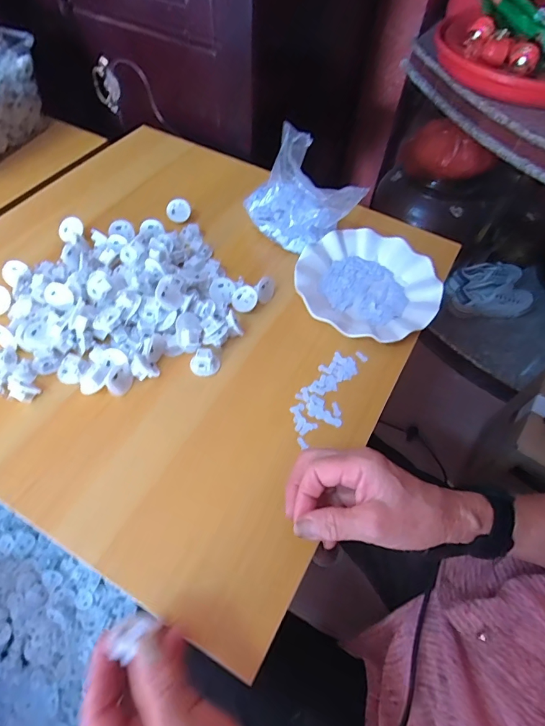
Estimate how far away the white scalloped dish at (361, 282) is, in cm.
53.3
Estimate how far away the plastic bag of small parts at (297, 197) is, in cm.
54.3
